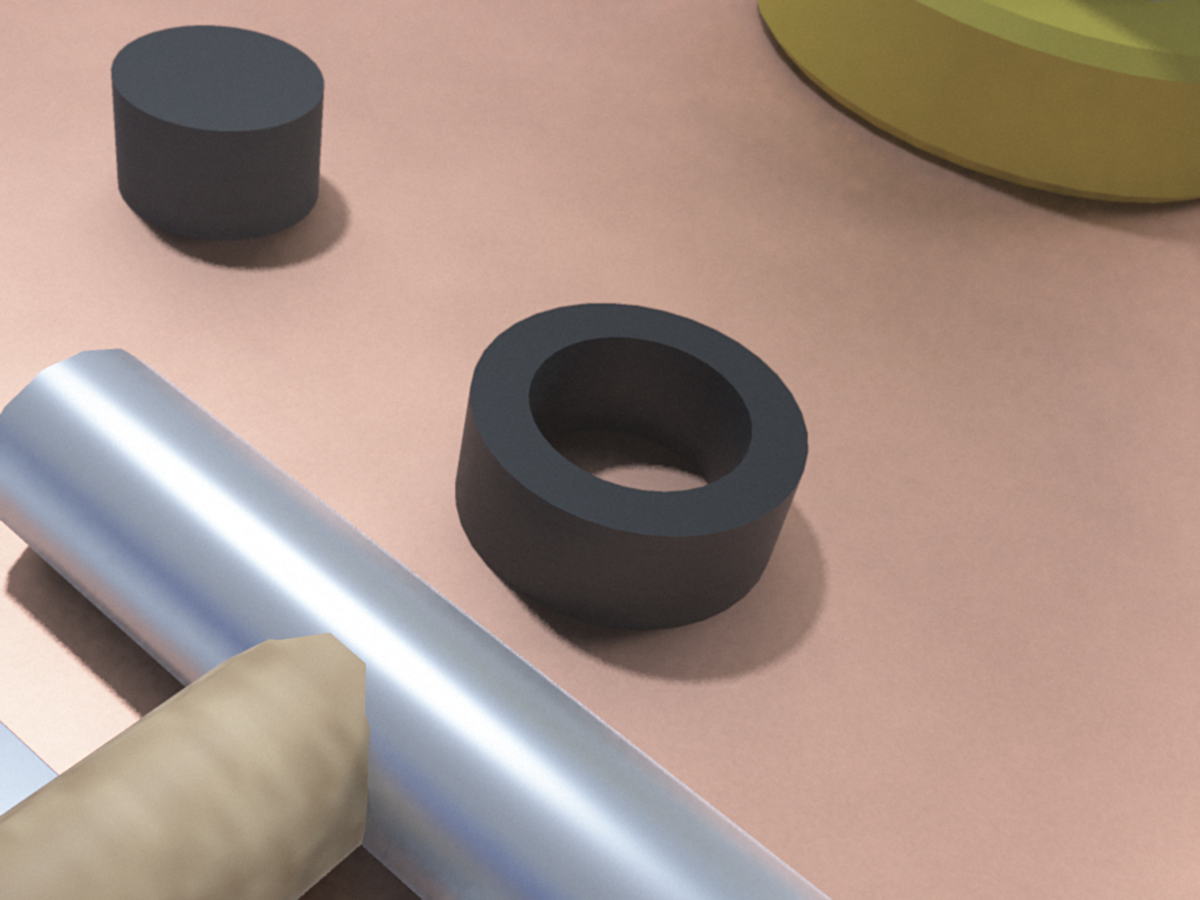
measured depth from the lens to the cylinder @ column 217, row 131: 22.4 centimeters
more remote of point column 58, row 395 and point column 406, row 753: point column 58, row 395
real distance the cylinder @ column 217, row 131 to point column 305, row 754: 12.0 centimeters
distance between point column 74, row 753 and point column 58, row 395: 4.2 centimeters
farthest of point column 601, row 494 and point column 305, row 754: point column 601, row 494
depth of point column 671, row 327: 21.2 centimeters
